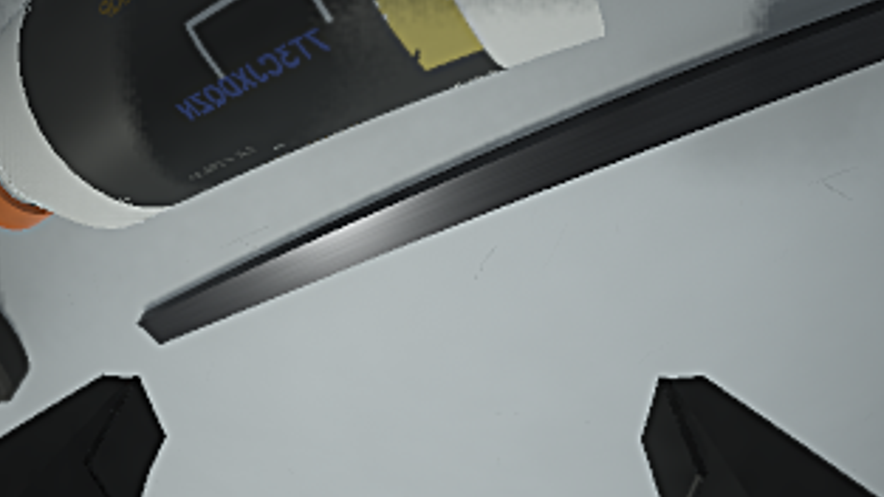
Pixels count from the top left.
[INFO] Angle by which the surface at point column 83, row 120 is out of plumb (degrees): 90
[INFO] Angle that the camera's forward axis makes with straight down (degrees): 40
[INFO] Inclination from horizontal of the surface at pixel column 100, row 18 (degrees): 23
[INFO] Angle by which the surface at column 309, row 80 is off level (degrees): 27
